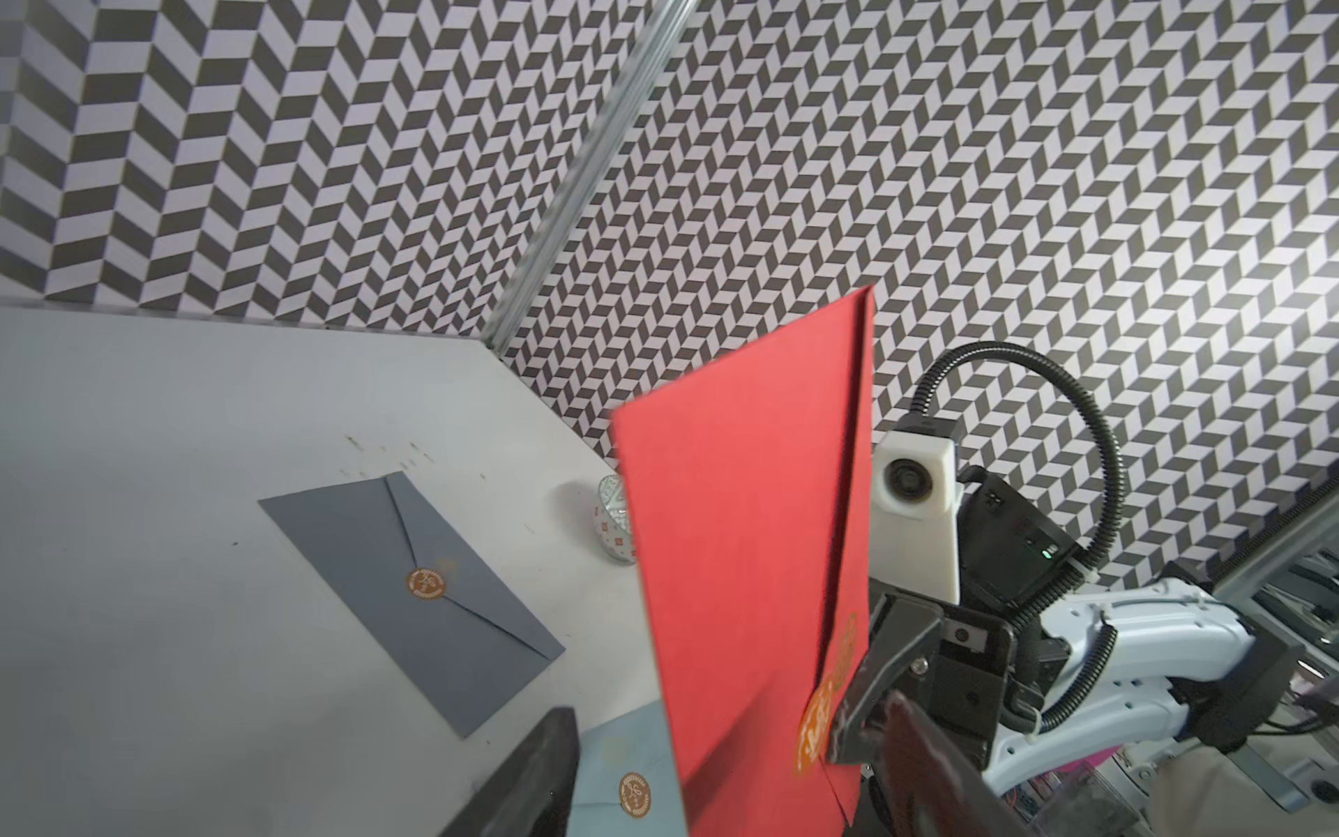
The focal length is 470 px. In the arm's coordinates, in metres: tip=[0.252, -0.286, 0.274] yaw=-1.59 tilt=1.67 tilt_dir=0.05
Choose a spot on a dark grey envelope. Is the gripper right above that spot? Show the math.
Dark grey envelope: pixel (471, 646)
Where the gripper would land: (710, 714)
Offset right in the picture ≈ -0.044 m
Offset up in the picture ≈ 0.222 m
Picture right, in the arm's axes = (cos(yaw), sin(yaw)) = (cos(-1.59), sin(-1.59)) = (-0.019, -1.000)
Picture up, in the arm's axes = (-sin(yaw), cos(yaw)) = (1.000, -0.019)
Move = offset right × picture right + offset up × picture up = -0.044 × (-0.019, -1.000) + 0.222 × (1.000, -0.019) = (0.223, 0.040) m
Target = tip + move = (0.252, -0.286) + (0.223, 0.040) = (0.475, -0.246) m
Length of the move = √(0.223² + 0.040²) = 0.227 m
Lined up (within 0.02 m)? 0.227 ≥ 0.02, so no
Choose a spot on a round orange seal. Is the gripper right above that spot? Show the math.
Round orange seal: pixel (634, 792)
Where the gripper would land: (710, 714)
Offset right in the picture ≈ 0.117 m, ignoring height (the point only appears left of the landing spot because of the viewpoint)
Offset up in the picture ≈ 0.186 m, ignoring height (the point only appears below the landing spot because of the viewpoint)
Picture right, in the arm's axes = (cos(yaw), sin(yaw)) = (cos(-1.59), sin(-1.59)) = (-0.019, -1.000)
Picture up, in the arm's axes = (-sin(yaw), cos(yaw)) = (1.000, -0.019)
Move = offset right × picture right + offset up × picture up = 0.117 × (-0.019, -1.000) + 0.186 × (1.000, -0.019) = (0.184, -0.121) m
Target = tip + move = (0.252, -0.286) + (0.184, -0.121) = (0.436, -0.407) m
Length of the move = √(0.184² + (-0.121)²) = 0.220 m
Lined up (within 0.02 m)? 0.220 ≥ 0.02, so no
